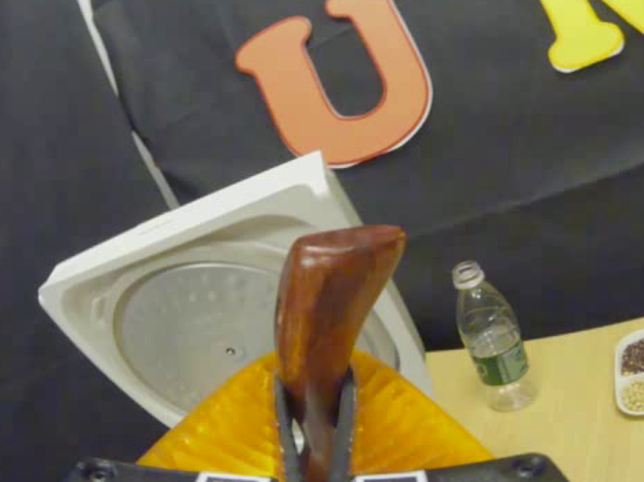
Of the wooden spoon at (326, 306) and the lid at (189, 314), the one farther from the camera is the lid.
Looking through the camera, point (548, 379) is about 0.506 m away.
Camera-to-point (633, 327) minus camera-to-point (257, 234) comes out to 0.276 m.
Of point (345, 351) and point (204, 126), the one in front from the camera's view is point (345, 351).
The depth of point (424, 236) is 0.650 m.
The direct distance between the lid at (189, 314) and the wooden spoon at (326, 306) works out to 0.174 m.
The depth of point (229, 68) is 0.704 m.
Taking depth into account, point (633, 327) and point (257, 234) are 0.561 m apart.
